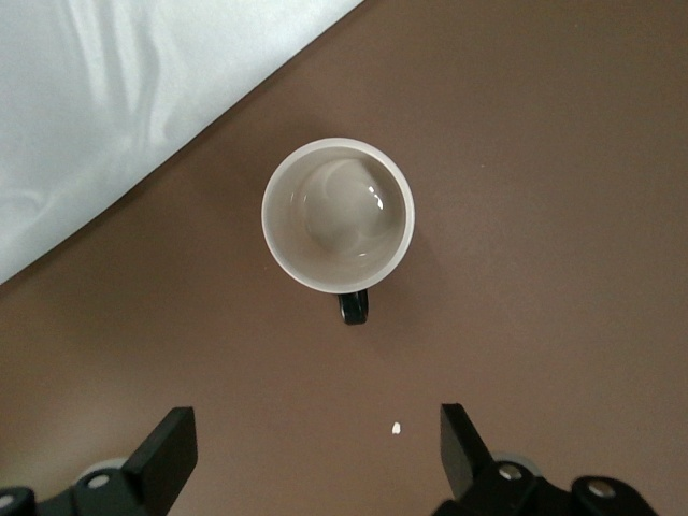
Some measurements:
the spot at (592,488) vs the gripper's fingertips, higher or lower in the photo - lower
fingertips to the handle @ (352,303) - 16.1 cm
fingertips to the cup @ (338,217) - 20.0 cm
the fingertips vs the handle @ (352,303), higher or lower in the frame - lower
